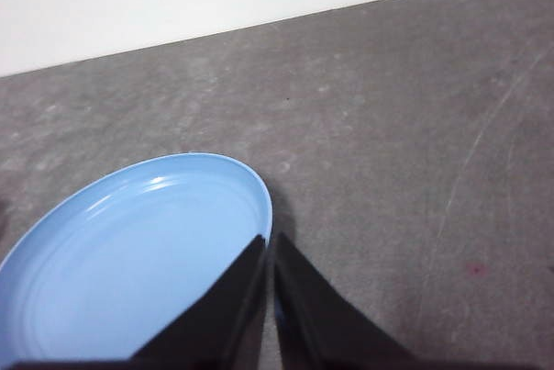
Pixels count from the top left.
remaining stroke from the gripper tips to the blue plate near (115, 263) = 14.9 cm
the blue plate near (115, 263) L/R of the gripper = left
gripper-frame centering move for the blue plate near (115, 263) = left 11.2 cm / down 11.7 cm
